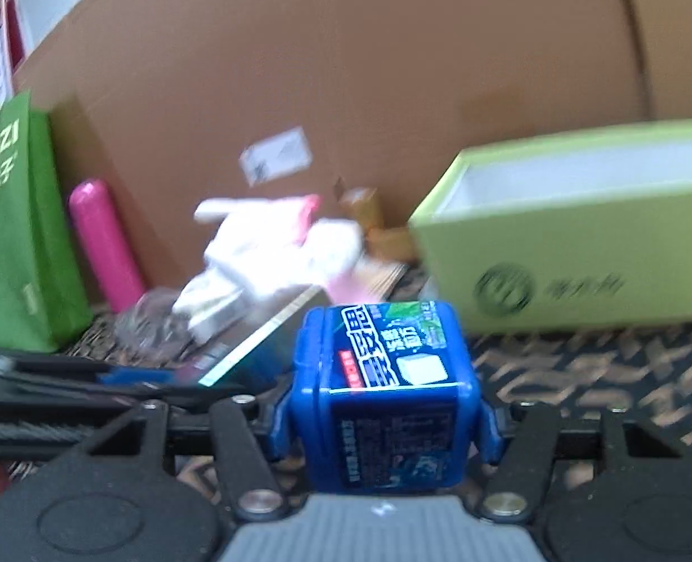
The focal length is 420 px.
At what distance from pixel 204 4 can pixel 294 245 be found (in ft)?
0.984

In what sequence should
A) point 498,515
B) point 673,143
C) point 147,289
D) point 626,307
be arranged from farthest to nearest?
point 147,289
point 673,143
point 626,307
point 498,515

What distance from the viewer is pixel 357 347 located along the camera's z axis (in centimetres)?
10.8

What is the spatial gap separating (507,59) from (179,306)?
36.4 centimetres

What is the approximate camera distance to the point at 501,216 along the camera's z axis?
20.0 cm

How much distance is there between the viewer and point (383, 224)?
0.390 m

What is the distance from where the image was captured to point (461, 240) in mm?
216

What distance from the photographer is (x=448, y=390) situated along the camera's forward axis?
9.1 cm

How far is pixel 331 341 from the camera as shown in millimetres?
113

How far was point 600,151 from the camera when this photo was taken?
286 mm

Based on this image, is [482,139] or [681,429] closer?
[681,429]

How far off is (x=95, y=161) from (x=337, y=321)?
537 mm

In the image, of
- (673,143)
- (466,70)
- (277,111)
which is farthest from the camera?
(277,111)

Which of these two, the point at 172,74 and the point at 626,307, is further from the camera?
the point at 172,74

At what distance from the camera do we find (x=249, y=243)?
0.335m

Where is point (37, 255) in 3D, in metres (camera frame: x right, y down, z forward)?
(-0.400, -0.039, 0.427)

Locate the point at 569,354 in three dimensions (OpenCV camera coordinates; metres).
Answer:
(0.121, 0.039, 0.199)

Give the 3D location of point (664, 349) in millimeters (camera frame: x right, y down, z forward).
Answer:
(168, 34, 170)

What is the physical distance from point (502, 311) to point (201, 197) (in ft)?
1.236

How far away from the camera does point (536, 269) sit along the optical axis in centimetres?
20.5

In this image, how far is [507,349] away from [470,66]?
0.258 meters

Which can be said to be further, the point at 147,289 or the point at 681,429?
the point at 147,289

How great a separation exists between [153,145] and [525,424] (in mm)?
503
